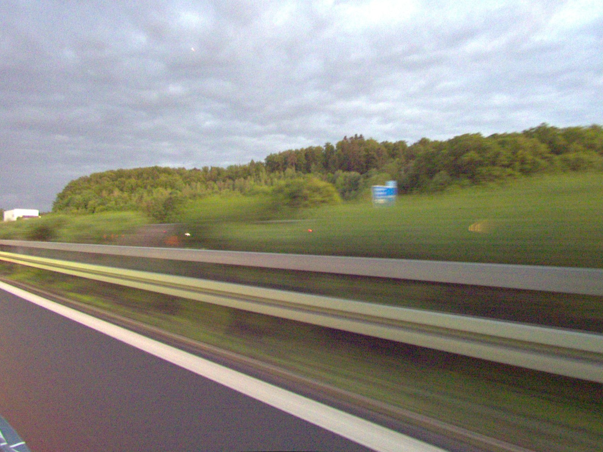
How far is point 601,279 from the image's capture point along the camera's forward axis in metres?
2.71

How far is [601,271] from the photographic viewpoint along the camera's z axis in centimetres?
271

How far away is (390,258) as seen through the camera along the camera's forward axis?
4.32 metres

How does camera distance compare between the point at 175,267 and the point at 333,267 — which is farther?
the point at 175,267

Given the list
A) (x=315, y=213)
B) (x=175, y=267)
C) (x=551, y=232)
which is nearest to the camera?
(x=551, y=232)

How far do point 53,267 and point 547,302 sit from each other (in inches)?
427

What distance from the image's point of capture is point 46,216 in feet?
52.9

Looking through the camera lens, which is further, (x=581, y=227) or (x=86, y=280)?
(x=86, y=280)

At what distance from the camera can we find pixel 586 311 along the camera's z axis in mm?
3084

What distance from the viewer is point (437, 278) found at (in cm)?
345

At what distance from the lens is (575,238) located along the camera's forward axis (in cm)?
309

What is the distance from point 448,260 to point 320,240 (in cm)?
167

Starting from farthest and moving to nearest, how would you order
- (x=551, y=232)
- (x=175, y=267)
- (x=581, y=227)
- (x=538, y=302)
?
(x=175, y=267) → (x=538, y=302) → (x=551, y=232) → (x=581, y=227)

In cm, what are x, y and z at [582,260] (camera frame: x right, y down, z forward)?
(209, 25, 290)

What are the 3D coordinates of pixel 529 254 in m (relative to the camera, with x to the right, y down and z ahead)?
(1.85, 0.22, 3.14)

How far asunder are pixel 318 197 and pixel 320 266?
70.4 meters

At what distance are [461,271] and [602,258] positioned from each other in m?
0.95

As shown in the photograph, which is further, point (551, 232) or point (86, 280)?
point (86, 280)

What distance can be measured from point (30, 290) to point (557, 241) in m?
11.2

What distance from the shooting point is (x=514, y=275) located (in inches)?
120

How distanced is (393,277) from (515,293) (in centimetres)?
126

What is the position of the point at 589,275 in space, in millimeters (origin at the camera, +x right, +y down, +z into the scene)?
(2043, 343, 2760)

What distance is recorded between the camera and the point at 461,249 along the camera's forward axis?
3479 mm
